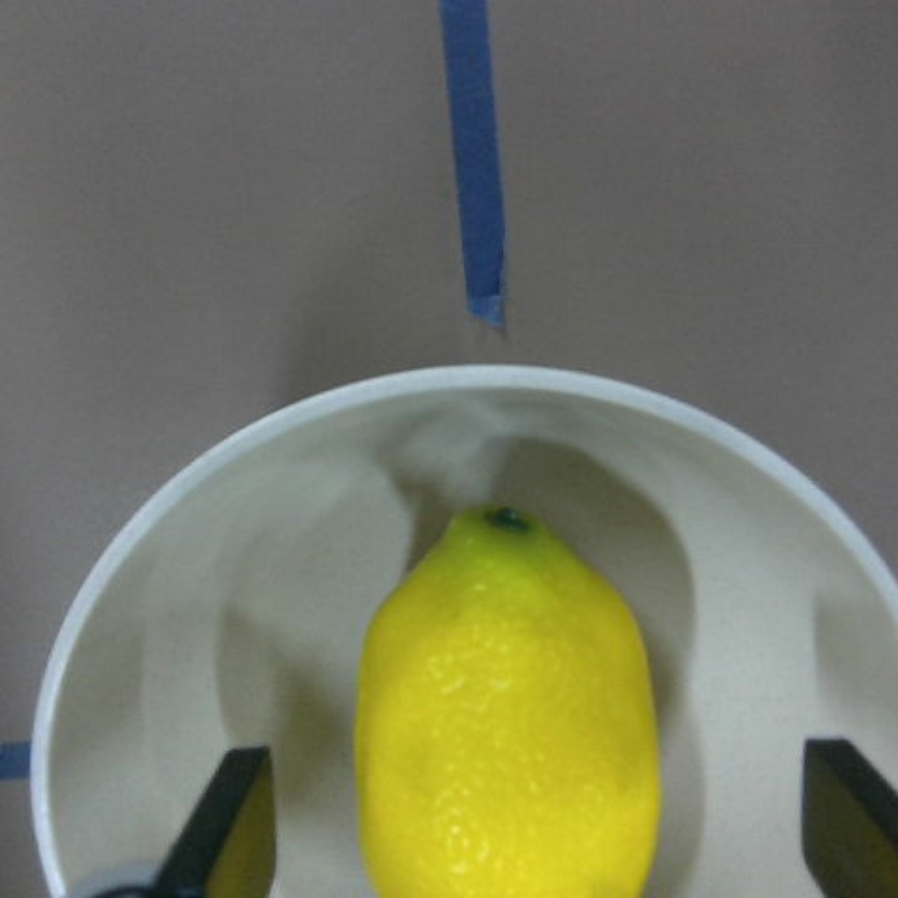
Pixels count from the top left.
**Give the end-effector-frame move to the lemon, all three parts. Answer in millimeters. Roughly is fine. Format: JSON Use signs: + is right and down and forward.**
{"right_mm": -5, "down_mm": -8, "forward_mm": -9}

